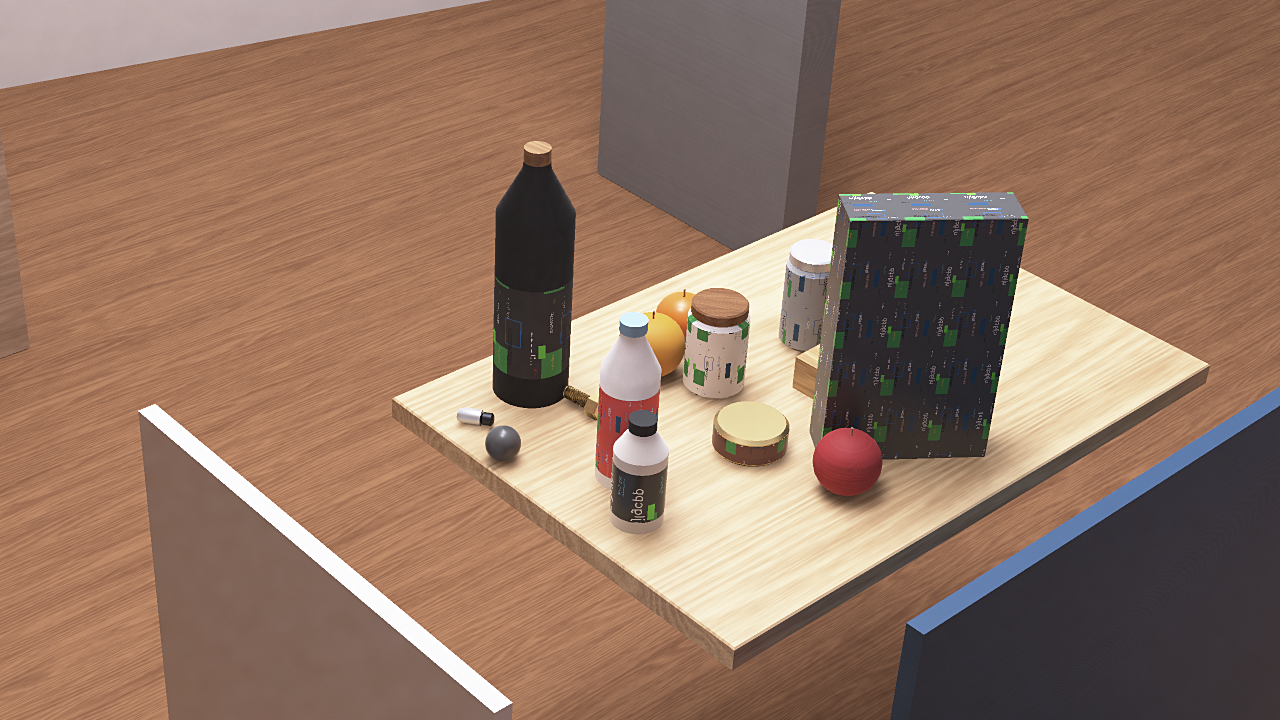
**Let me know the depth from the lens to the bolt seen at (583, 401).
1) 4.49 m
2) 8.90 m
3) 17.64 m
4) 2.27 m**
4) 2.27 m

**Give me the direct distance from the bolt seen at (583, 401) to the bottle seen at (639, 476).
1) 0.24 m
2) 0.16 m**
1) 0.24 m

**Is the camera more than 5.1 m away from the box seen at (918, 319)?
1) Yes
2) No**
2) No

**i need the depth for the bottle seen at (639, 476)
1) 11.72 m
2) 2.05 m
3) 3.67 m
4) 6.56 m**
2) 2.05 m

